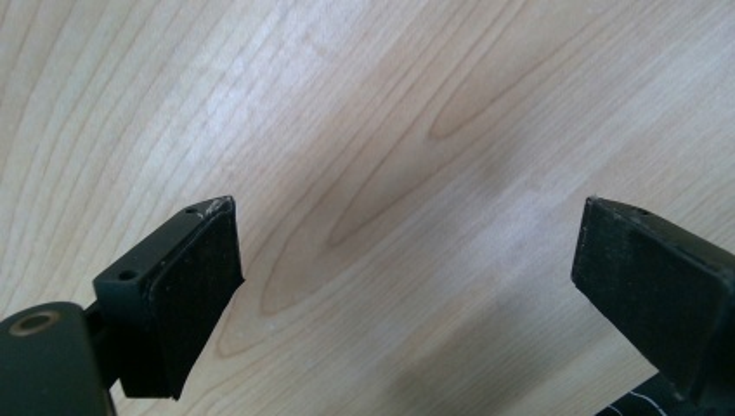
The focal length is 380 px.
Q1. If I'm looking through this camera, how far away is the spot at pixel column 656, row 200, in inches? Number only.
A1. 4.7

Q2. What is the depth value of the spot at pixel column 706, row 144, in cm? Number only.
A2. 11.3

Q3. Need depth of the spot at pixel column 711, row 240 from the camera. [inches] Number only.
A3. 4.8

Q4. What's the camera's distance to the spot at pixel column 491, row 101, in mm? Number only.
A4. 112

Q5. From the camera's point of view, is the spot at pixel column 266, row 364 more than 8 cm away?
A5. Yes

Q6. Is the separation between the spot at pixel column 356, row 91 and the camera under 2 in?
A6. No

